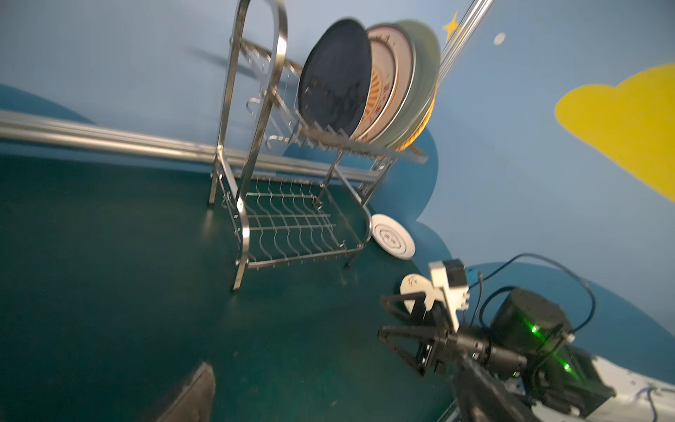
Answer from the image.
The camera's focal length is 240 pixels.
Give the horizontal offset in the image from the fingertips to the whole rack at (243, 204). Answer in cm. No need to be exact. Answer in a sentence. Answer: For the fingers to line up with the whole rack at (243, 204), the hand should shift 14 cm to the left.
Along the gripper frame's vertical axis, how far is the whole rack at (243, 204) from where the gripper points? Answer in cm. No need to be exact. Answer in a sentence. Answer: The up/down move of the end effector in its own frame that lines it up with the whole rack at (243, 204) is 5 cm down.
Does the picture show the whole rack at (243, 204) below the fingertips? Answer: No.
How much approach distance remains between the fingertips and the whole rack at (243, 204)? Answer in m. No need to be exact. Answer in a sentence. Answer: In the pointing direction, the distance still to close between the jaws and the whole rack at (243, 204) is 0.31 m.
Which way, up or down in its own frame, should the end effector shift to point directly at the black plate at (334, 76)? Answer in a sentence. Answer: To aim directly at the black plate at (334, 76), the end effector must shift, in its own frame, up.
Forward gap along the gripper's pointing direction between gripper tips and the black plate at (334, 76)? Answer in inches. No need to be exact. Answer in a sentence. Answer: Projected onto the approach axis, the distance from the fingertips to the black plate at (334, 76) comes to 15 in.
